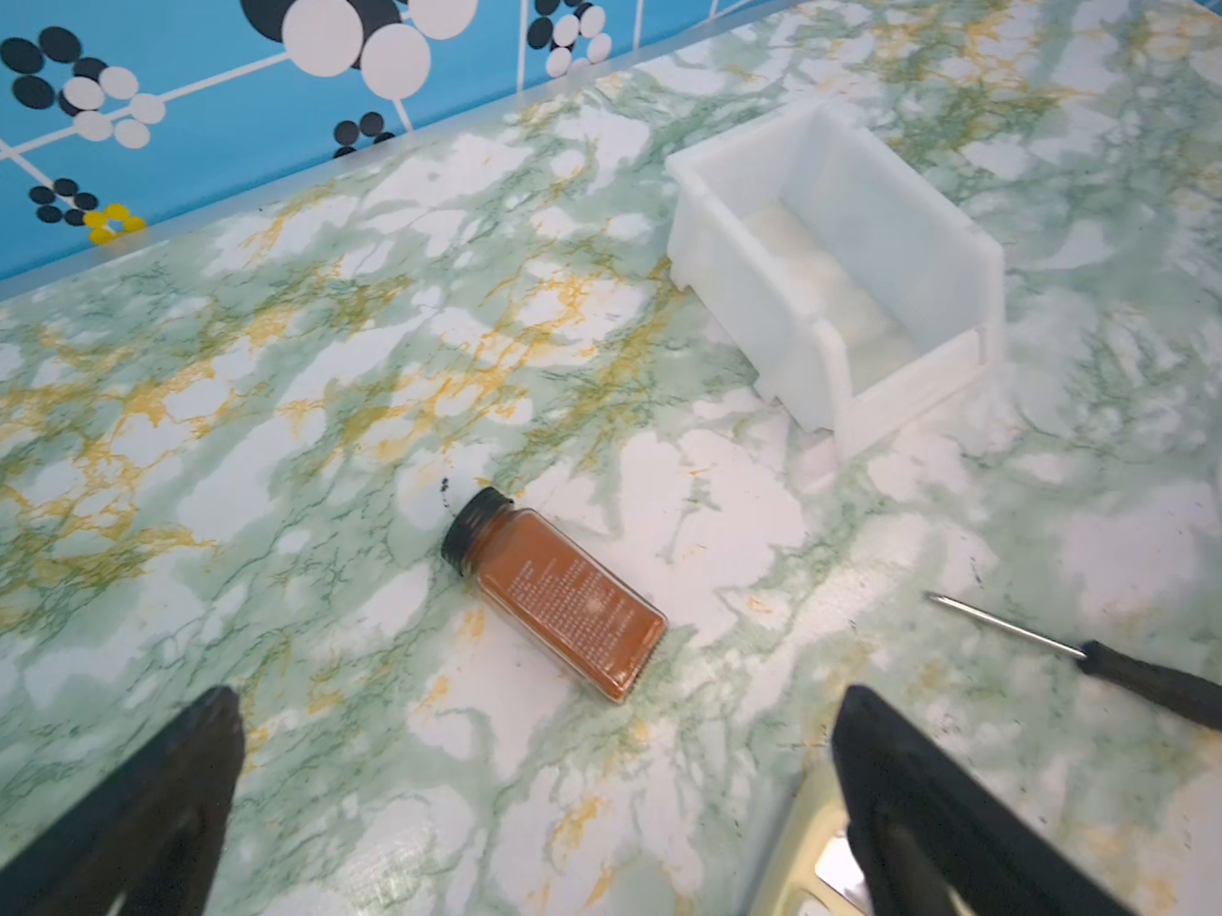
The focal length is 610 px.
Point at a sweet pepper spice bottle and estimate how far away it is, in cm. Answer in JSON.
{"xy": [504, 545], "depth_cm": 28.5}
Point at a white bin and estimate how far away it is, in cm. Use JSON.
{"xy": [847, 278], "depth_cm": 40.9}
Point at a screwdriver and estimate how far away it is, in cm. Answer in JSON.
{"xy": [1191, 695], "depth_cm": 28.2}
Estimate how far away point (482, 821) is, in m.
0.271
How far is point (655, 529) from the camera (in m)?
0.333
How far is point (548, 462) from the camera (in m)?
0.352
